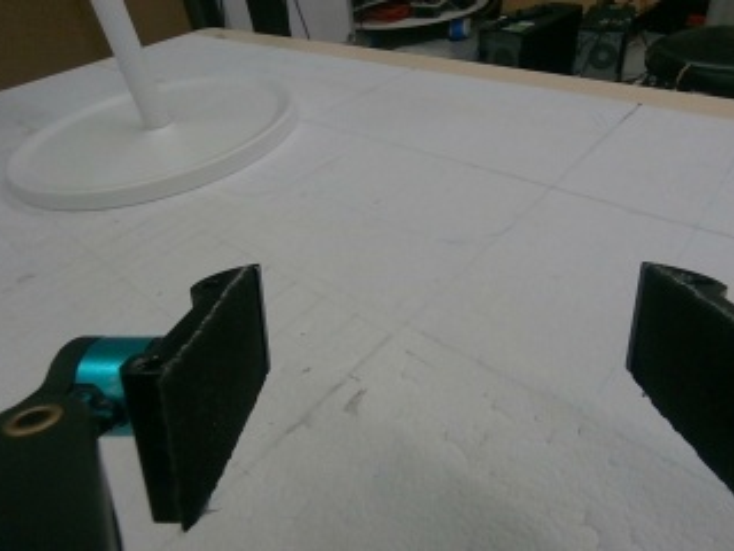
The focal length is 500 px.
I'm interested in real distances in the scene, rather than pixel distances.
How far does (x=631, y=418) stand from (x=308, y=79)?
40.5 centimetres

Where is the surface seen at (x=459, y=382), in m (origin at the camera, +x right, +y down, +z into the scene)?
(0.032, 0.037, 0.170)

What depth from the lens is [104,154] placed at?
13.88 inches

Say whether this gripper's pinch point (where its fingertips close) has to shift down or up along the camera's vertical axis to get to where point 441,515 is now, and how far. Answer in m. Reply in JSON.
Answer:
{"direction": "down", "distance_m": 0.058}

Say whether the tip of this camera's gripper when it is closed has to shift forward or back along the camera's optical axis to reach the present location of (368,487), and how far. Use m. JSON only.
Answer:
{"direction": "forward", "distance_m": 0.034}

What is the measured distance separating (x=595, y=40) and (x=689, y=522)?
1.67 metres

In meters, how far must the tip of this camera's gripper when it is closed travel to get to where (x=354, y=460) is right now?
0.07

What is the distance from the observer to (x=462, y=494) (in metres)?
0.14

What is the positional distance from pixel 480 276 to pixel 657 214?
0.310 ft

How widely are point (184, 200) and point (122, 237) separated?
4.2cm

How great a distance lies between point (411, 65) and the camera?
45.3 centimetres

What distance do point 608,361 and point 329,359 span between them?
99 millimetres

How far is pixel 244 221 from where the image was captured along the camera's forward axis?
274 millimetres

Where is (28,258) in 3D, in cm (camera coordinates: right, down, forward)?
(-18.1, -0.9, 27.6)

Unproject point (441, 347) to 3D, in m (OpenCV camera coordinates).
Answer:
(0.028, 0.027, 0.183)

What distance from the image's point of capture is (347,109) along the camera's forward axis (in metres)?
0.39

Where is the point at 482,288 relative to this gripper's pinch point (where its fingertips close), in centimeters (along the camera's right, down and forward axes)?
(3.3, -0.3, 9.3)

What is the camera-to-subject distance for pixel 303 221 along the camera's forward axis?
266 mm

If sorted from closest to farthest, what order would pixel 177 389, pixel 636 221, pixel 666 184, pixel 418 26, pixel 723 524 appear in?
1. pixel 177 389
2. pixel 723 524
3. pixel 636 221
4. pixel 666 184
5. pixel 418 26

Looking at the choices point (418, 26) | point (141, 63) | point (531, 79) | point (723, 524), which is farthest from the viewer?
point (418, 26)

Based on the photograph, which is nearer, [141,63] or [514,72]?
[141,63]

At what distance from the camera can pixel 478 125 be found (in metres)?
0.33

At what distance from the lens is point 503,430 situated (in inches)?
6.02

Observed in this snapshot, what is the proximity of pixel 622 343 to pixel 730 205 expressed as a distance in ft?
0.37

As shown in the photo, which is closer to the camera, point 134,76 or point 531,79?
point 134,76

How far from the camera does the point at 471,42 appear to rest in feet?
8.14

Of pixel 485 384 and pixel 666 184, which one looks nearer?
pixel 485 384
